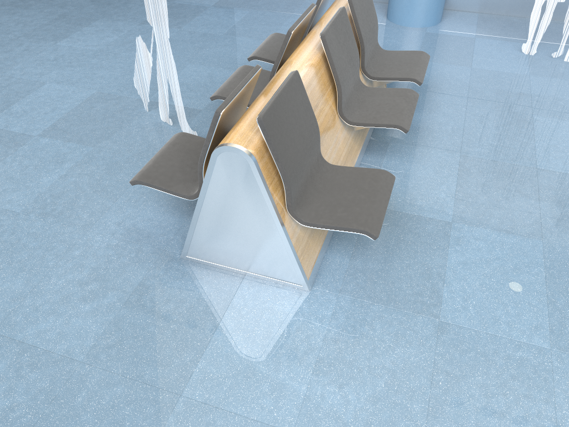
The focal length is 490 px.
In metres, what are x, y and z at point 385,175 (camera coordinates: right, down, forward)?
(0.52, -0.19, 2.54)

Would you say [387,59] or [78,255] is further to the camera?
[387,59]

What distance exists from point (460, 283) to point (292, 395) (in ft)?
3.49

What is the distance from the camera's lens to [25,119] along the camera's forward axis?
3.79 m

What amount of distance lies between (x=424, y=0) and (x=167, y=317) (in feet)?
14.0

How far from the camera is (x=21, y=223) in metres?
2.88

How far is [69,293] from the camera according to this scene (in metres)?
2.48

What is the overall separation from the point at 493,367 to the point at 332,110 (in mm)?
1623

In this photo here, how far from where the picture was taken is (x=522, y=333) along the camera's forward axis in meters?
2.29

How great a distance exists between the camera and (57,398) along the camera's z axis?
6.73 feet

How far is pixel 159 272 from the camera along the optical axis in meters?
2.59

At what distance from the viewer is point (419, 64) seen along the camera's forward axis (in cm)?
355

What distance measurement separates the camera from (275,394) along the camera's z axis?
2062mm

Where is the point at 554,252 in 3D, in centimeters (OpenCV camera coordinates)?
(147, 21, 269)

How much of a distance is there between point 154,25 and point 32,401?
229 centimetres

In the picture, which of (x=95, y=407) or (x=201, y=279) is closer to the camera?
(x=95, y=407)

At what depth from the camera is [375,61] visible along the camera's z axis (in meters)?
3.63

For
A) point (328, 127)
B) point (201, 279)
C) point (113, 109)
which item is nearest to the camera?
point (201, 279)

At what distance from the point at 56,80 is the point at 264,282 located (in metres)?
2.99

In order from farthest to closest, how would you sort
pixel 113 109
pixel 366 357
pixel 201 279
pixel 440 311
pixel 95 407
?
pixel 113 109 > pixel 201 279 > pixel 440 311 > pixel 366 357 > pixel 95 407

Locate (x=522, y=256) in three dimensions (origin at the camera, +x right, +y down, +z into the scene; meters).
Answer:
(1.29, 0.23, 2.67)

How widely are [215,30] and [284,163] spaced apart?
3.51 m

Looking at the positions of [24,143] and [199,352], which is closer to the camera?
[199,352]
